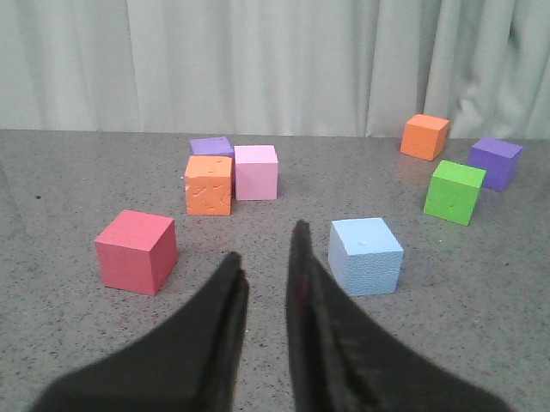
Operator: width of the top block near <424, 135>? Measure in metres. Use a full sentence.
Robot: The width across the top block near <424, 135> works out to 0.082 metres.
